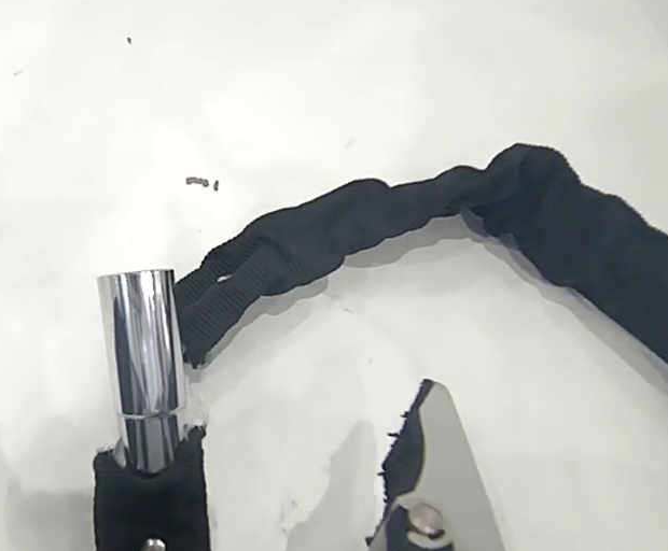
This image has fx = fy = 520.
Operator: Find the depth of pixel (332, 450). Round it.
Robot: 15 centimeters.
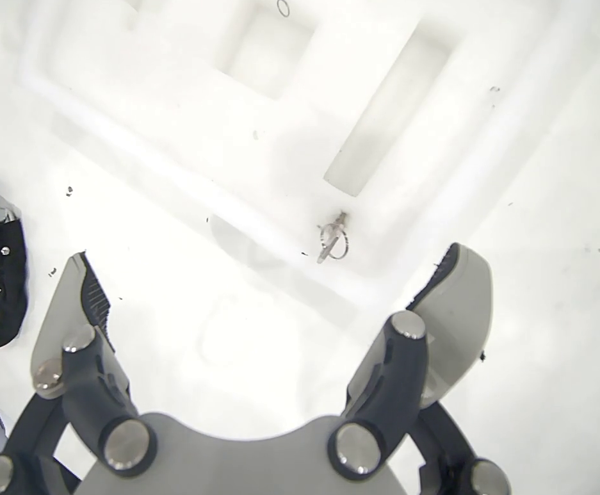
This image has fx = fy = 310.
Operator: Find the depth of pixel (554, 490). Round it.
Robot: 23 centimeters.
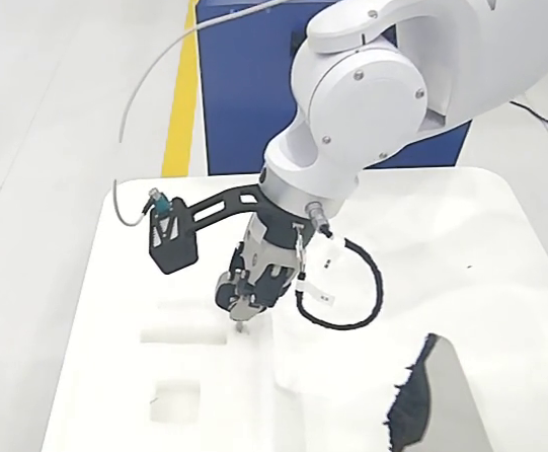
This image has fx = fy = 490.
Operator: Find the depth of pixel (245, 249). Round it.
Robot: 47 centimeters.
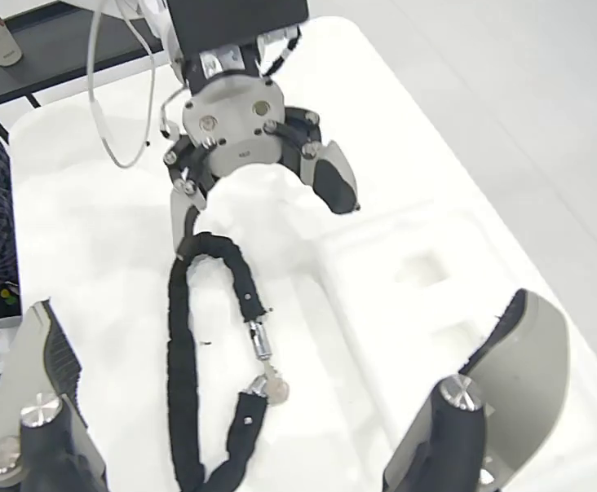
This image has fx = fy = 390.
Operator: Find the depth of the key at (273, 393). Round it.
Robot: 40 centimeters.
